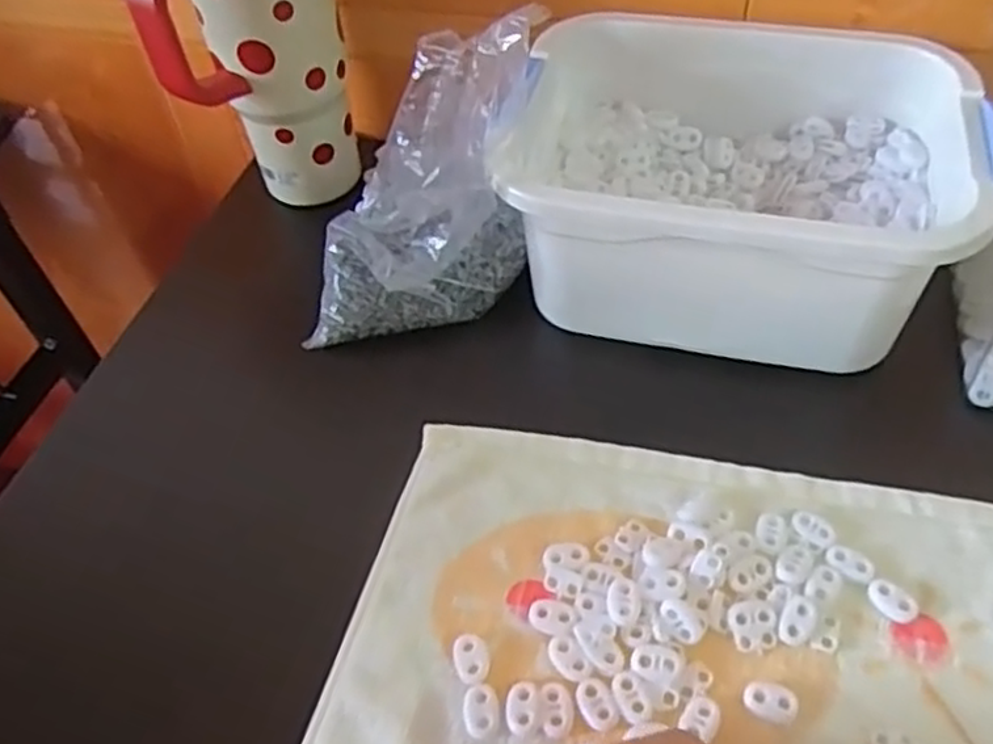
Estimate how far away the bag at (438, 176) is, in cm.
49.2
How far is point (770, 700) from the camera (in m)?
0.35
